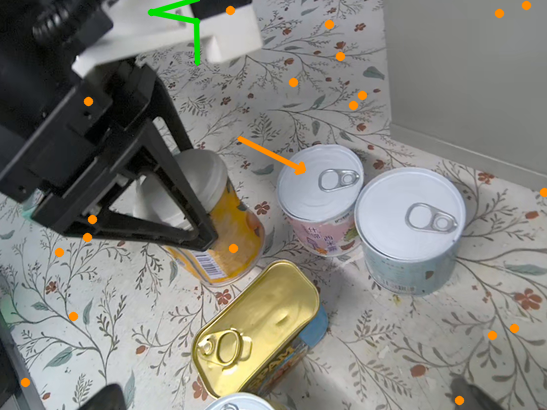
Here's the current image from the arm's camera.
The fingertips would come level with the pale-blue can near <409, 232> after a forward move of 14.0 cm.
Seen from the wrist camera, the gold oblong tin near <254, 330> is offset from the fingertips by 2.4 cm left.
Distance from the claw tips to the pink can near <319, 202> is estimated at 18.6 cm.
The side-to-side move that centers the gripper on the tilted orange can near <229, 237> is 3.8 cm left.
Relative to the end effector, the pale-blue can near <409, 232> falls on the right.
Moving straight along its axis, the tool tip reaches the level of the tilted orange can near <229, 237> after 13.0 cm.
